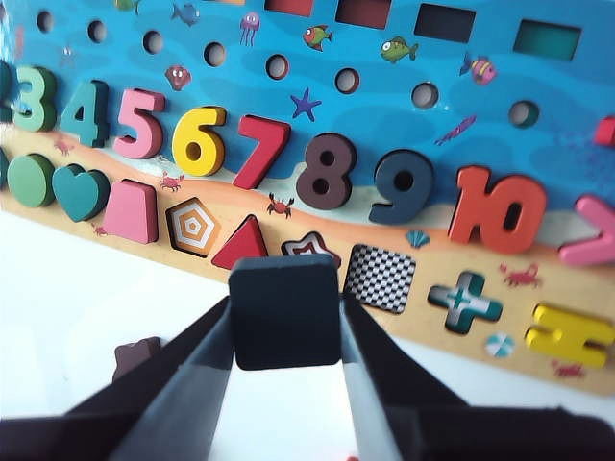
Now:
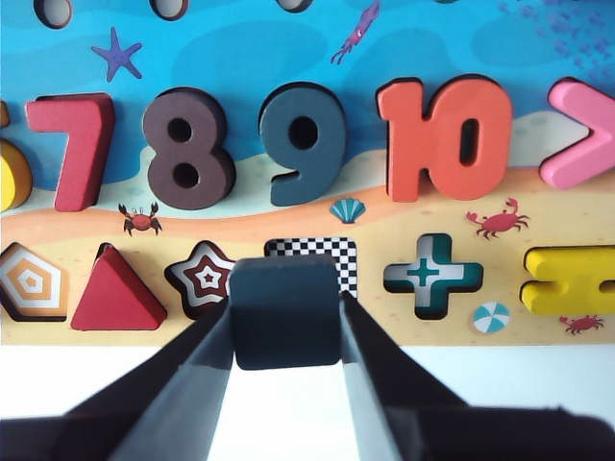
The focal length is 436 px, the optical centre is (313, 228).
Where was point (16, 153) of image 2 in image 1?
[221, 143]
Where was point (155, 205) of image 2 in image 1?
[292, 199]
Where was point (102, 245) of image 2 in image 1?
[249, 215]
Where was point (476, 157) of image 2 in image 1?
[514, 228]
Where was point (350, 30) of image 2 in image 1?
[452, 128]
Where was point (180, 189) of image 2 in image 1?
[313, 194]
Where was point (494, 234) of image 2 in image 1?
[516, 285]
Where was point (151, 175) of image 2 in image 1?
[299, 180]
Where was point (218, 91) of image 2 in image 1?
[357, 142]
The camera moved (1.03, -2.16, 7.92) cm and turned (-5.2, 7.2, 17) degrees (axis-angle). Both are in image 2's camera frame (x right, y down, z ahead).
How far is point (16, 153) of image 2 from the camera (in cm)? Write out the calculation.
In image 1: (221, 143)
Lens distortion: small
With the camera's turn undone = (221, 143) rotated by (5.2, -7.2, -17) degrees = (132, 139)
Shift in x = 132 − 16 = 116 px
Pixels from centre = 132 − 313 = -181 px
Depth = (focal length × move right − pixels from centre × move ahead) / shift = (436 × 1.03 − (-181) × 7.92) / 116 = (449.08 − (-1433.52)) / 116 = 1882.6 / 116 = 16.2 cm
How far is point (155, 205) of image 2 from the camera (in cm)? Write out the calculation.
In image 1: (292, 199)
Lens distortion: small
With the camera's turn undone = (292, 199) rotated by (5.2, -7.2, -17) degrees = (223, 175)
Shift in x = 223 − 155 = 68 px
Pixels from centre = 223 − 313 = -90 px
Depth = (focal length × move right − pixels from centre × move ahead) / shift = (436 × 1.03 − (-90) × 7.92) / 68 = (449.08 − (-712.8)) / 68 = 1161.88 / 68 = 17.1 cm
